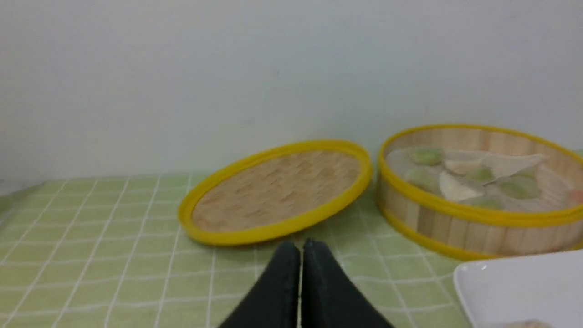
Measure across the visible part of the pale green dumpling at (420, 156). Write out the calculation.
Physical size ≈ 5.1 cm
Edge pixels: (408, 156), (442, 156)
Size in pixels = 442 - 408 = 34 px
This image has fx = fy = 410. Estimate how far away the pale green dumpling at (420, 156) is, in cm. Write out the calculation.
Distance = focal length · physical size / size in pixels = 410 · 5.1 / 34 = 61.5 cm
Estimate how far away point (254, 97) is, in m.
0.61
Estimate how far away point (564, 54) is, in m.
0.62
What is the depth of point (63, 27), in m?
0.54
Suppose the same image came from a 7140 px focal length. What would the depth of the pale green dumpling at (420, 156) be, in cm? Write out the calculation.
Distance = focal length · physical size / size in pixels = 7140 · 5.1 / 34 = 1071.0 cm
